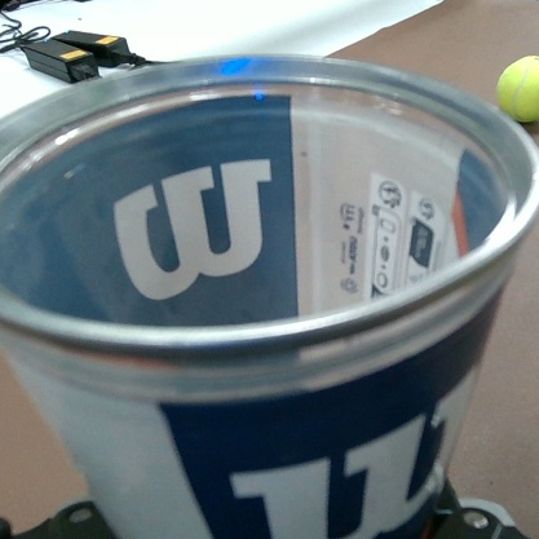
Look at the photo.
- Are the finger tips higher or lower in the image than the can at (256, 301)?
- lower
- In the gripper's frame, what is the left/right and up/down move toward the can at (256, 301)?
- left 1.1 centimetres, up 6.0 centimetres
